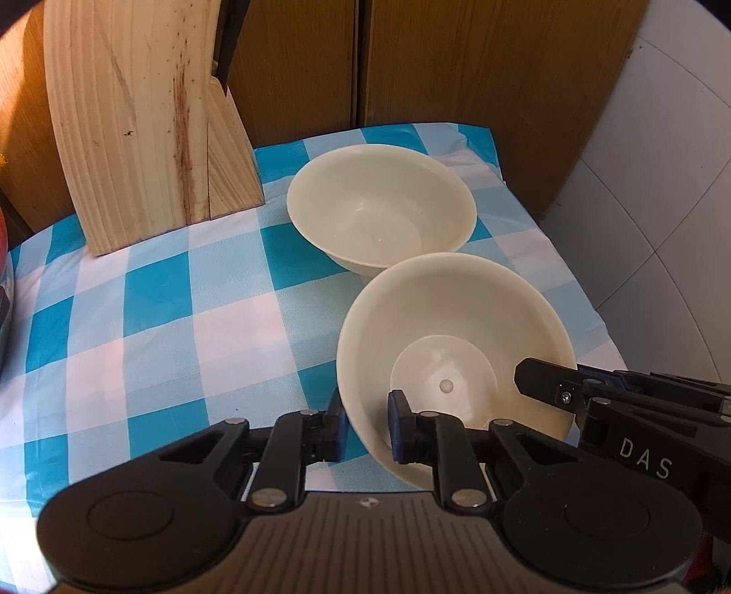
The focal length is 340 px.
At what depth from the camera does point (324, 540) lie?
0.048m

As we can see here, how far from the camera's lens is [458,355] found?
17.7 centimetres

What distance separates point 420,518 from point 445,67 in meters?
0.349

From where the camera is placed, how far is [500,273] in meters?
0.163

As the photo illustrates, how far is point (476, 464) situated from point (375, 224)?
19.4 cm

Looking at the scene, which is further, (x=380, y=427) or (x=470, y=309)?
(x=470, y=309)

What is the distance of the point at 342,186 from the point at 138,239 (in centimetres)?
16.8

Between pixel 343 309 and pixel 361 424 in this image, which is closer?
pixel 361 424

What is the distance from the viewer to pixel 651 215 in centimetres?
33.9

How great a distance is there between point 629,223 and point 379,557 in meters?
0.545

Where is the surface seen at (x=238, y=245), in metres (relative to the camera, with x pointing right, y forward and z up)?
(-0.092, 0.226, 0.050)

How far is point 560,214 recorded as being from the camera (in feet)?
1.717

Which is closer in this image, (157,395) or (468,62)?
(157,395)

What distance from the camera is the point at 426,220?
0.229 meters

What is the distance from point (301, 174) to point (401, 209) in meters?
0.075

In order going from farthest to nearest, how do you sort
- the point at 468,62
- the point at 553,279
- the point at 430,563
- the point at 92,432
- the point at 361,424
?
the point at 468,62 > the point at 553,279 > the point at 92,432 > the point at 361,424 > the point at 430,563

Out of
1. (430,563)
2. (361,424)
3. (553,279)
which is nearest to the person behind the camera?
(430,563)

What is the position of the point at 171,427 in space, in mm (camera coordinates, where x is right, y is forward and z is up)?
(-111, 162, -63)

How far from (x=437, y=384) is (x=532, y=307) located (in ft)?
0.208

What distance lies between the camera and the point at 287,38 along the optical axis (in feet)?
0.651

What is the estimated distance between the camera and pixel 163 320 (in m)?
0.194

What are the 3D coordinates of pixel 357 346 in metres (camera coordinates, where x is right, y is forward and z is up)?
(-0.004, 0.144, -0.013)

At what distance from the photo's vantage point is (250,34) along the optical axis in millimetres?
184
